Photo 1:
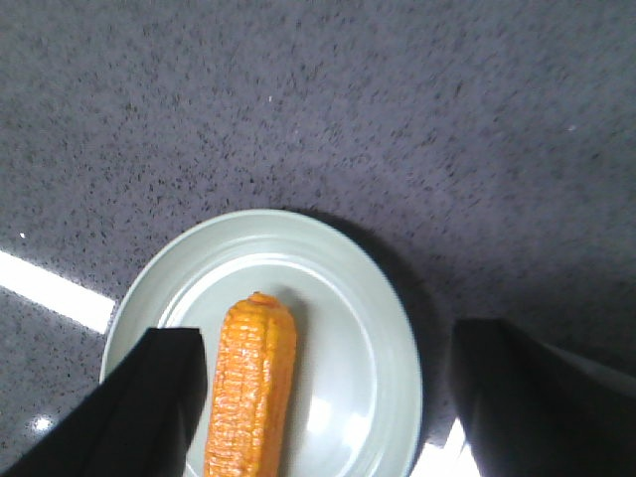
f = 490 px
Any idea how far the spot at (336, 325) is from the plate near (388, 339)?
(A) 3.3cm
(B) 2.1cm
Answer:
(A) 3.3cm
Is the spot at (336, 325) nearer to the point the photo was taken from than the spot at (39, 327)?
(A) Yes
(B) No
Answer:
(A) Yes
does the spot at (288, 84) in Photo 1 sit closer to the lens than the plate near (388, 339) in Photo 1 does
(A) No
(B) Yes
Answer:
(A) No
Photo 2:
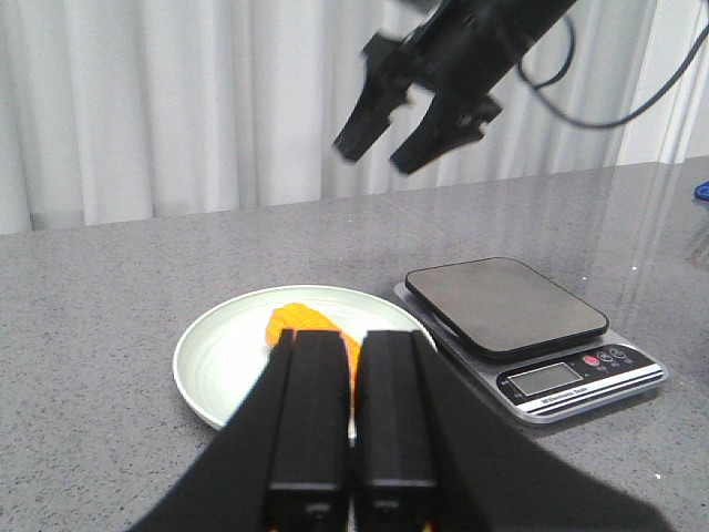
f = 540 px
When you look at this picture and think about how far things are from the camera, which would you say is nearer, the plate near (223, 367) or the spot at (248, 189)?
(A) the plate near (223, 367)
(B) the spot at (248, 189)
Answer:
(A) the plate near (223, 367)
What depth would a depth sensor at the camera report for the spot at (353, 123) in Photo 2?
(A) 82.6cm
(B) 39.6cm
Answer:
(B) 39.6cm
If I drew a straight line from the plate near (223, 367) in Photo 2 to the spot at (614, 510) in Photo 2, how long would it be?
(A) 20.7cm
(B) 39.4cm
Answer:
(B) 39.4cm
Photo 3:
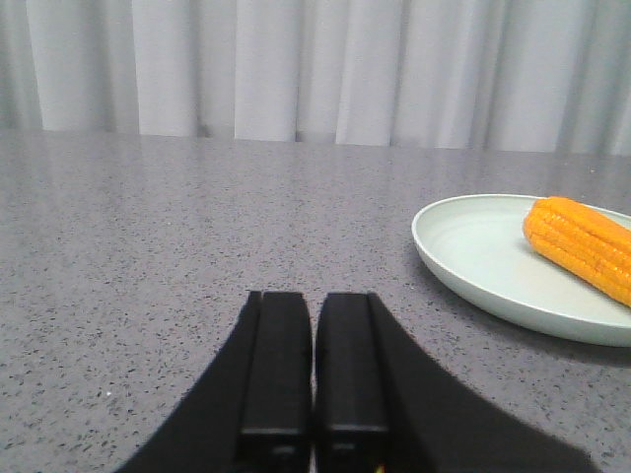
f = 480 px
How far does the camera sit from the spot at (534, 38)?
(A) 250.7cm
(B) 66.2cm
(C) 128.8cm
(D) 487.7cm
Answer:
(B) 66.2cm
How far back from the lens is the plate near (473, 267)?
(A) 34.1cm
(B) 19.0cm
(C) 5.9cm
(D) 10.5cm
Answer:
(A) 34.1cm
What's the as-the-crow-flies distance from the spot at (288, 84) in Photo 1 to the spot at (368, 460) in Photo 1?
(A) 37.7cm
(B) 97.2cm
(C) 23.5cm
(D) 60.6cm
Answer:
(C) 23.5cm
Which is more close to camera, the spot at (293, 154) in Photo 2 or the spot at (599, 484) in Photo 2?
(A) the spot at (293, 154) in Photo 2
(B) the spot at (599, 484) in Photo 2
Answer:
(B) the spot at (599, 484) in Photo 2
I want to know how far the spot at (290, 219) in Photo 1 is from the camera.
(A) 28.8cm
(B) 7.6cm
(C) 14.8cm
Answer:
(A) 28.8cm
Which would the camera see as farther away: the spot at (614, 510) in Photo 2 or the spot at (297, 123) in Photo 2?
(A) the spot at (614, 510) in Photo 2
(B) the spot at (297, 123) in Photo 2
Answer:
(B) the spot at (297, 123) in Photo 2
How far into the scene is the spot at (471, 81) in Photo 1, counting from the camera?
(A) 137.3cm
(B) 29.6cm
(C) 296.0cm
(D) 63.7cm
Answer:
(B) 29.6cm
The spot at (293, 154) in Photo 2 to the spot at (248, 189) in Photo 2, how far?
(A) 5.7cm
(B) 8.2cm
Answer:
(B) 8.2cm
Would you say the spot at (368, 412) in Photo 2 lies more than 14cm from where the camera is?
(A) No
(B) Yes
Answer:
(A) No
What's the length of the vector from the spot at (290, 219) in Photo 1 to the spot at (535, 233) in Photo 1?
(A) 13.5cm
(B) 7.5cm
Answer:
(A) 13.5cm
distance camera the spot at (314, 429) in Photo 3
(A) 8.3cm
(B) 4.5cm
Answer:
(A) 8.3cm
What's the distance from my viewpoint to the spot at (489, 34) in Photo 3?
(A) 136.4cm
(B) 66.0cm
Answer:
(B) 66.0cm
